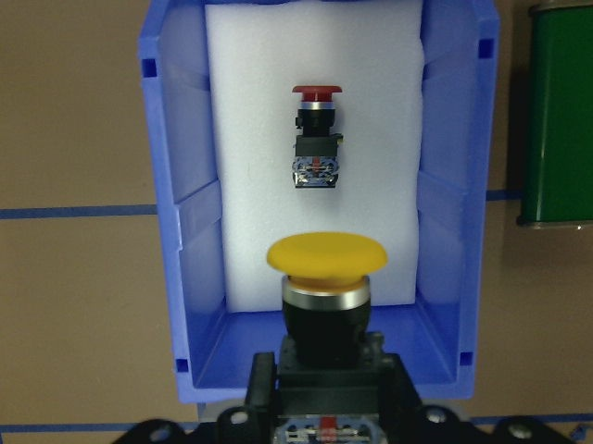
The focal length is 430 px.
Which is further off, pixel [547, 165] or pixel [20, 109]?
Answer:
pixel [20, 109]
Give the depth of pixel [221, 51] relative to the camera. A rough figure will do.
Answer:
14 inches
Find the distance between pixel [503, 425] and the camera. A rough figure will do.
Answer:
4 inches
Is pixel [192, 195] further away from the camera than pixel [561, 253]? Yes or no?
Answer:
no
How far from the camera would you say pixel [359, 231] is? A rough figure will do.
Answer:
15 inches
